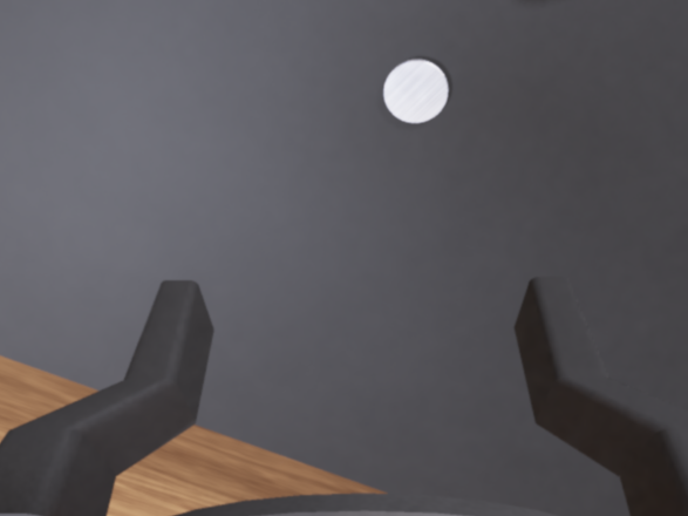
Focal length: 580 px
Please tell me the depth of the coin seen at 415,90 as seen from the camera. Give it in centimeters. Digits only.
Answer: 19.3
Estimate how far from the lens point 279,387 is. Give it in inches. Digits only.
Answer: 11.6
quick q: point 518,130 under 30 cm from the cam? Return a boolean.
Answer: true
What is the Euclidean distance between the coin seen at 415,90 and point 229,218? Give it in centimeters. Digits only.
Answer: 9.1
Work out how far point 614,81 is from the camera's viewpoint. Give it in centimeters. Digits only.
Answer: 18.5
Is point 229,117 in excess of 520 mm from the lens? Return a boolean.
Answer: false
